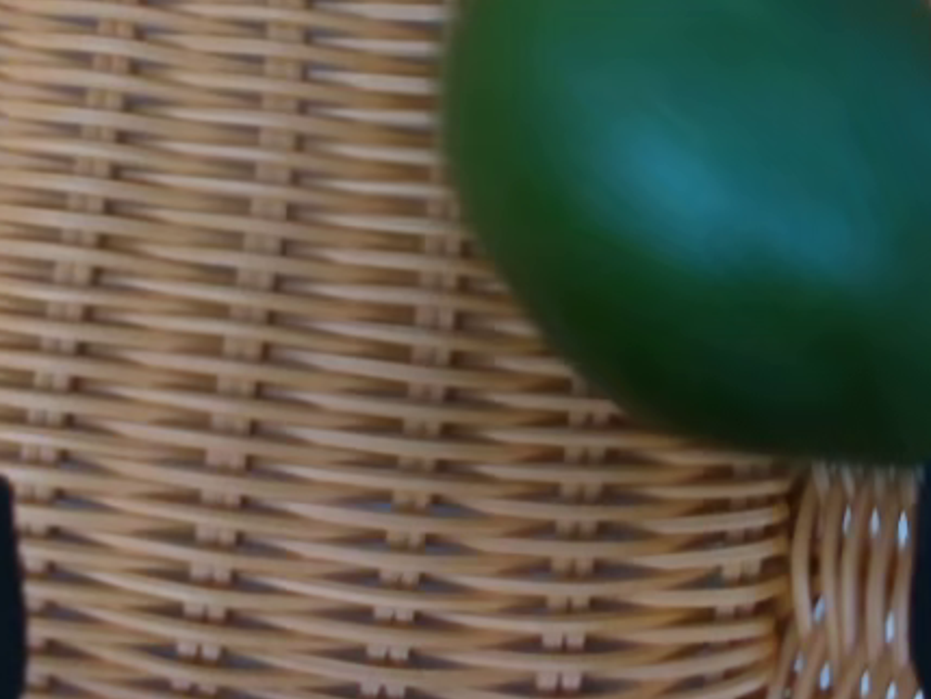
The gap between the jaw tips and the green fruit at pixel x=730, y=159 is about 50 mm.
